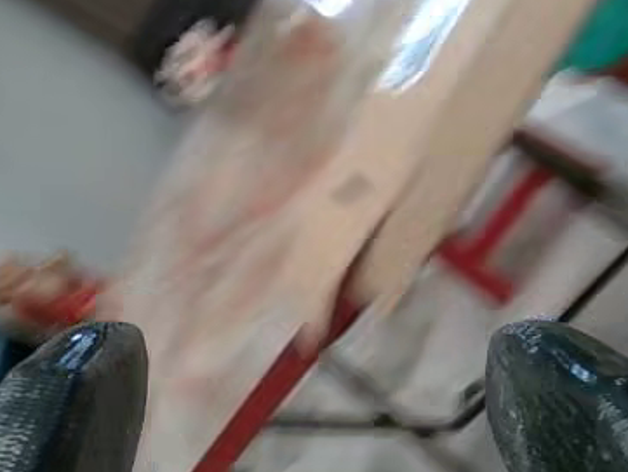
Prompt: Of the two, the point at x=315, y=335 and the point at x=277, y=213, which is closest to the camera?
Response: the point at x=315, y=335

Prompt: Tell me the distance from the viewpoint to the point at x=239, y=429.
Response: about 332 millimeters

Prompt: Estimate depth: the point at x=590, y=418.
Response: about 71 millimeters

